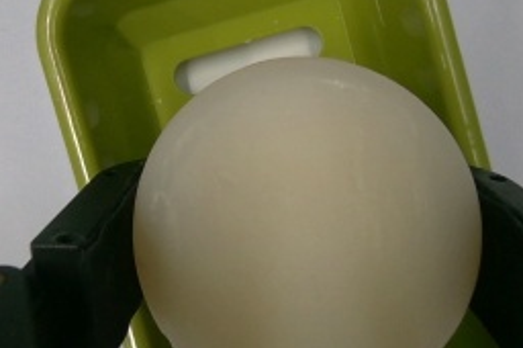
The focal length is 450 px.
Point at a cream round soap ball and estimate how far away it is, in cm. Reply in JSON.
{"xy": [309, 228], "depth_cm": 7.2}
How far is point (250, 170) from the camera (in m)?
0.07
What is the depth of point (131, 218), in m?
0.08
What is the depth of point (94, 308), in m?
0.07
